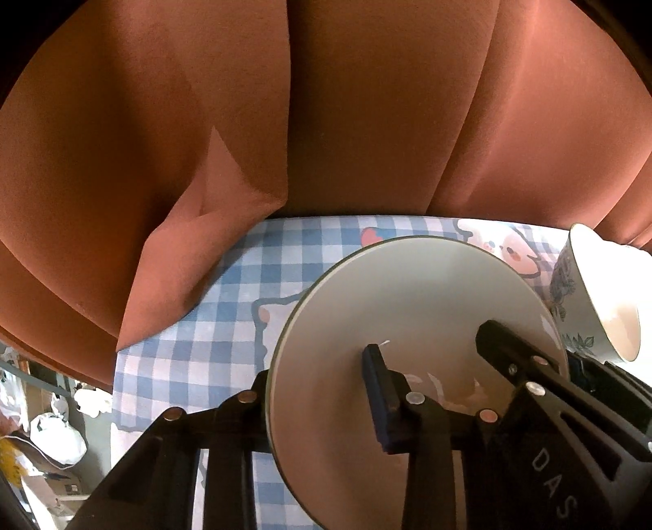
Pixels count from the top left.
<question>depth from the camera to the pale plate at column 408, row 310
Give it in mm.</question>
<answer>119 millimeters</answer>
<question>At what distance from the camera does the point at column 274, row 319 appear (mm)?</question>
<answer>149 millimeters</answer>
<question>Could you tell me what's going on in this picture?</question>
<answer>A black gripper is at a pale round dish on a blue-and-white checked cloth, with a white cup to the right and draped reddish-brown fabric across the top.</answer>
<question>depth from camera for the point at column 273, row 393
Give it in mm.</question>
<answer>72 millimeters</answer>
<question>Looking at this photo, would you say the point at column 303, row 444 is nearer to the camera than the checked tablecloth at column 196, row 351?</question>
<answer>yes</answer>
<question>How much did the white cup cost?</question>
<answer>I can't tell its price from the photo.</answer>
